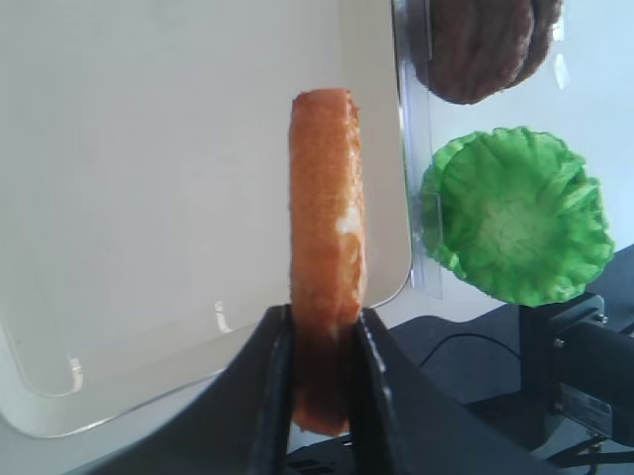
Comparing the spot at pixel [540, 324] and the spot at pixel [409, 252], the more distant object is the spot at pixel [540, 324].
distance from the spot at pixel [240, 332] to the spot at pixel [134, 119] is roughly 14.1 cm
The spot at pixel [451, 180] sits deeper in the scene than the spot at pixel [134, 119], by 8.5 cm.
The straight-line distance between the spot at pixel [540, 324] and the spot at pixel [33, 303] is 42.1 cm.
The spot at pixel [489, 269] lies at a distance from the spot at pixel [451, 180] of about 6.7 cm.
